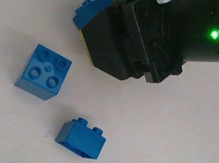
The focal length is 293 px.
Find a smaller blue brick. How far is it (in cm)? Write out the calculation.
Position in the image: (81, 138)
Edge pixels: (62, 126), (101, 148)
Size in the image = √((101 − 62)² + (148 − 126)²) = 45 px
Real size ≈ 3.9 cm
Depth = focal length × real size ÷ size in the image = 293 × 3.9 ÷ 45 = 25.4 cm
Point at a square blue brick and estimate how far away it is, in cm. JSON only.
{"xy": [44, 72], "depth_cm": 23.1}
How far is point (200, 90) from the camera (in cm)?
33.6
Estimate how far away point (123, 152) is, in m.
0.282
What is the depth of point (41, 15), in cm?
28.2
